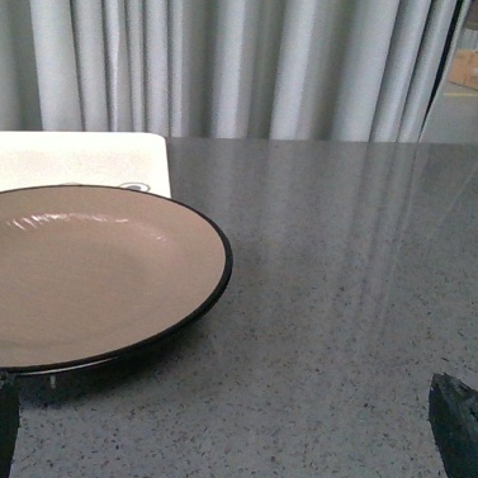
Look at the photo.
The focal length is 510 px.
Could you estimate how far the plate at pixel [36, 280] is from the fingertips of the gripper? [cm] Answer in JSON. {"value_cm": 26.1}
